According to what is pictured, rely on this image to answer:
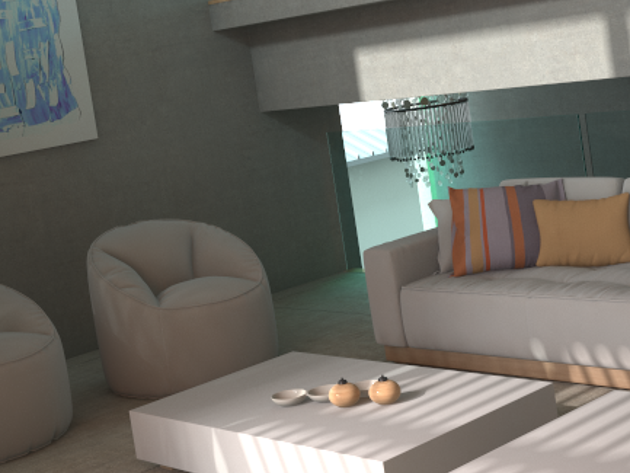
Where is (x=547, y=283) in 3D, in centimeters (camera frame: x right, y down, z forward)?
(102, 20, 573)

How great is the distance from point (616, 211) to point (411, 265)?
0.99 metres

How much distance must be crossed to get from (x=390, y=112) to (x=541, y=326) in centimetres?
359

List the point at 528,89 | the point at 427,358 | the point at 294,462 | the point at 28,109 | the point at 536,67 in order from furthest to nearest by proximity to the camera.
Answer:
the point at 528,89
the point at 28,109
the point at 536,67
the point at 427,358
the point at 294,462

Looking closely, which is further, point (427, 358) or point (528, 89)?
point (528, 89)

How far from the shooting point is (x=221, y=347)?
20.7ft

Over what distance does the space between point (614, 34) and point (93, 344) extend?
3485 mm

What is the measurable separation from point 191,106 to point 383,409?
3.80 meters

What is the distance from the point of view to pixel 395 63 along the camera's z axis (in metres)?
7.51

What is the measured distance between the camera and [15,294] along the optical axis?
6252 millimetres

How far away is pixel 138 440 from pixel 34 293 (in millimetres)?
2374

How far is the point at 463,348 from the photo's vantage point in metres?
5.93

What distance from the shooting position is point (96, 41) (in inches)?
300

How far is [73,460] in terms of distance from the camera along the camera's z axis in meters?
5.54

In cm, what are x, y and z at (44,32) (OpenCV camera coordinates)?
(-157, -118, 735)

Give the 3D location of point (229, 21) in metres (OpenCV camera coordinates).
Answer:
(-0.55, -1.37, 8.08)

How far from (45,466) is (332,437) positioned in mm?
1598

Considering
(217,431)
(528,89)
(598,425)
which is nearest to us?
(598,425)

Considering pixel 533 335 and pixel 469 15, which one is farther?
pixel 469 15

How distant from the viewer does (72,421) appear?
243 inches

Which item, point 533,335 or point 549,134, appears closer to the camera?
point 533,335

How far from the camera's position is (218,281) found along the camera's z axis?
6.49 metres

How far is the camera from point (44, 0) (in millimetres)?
7343
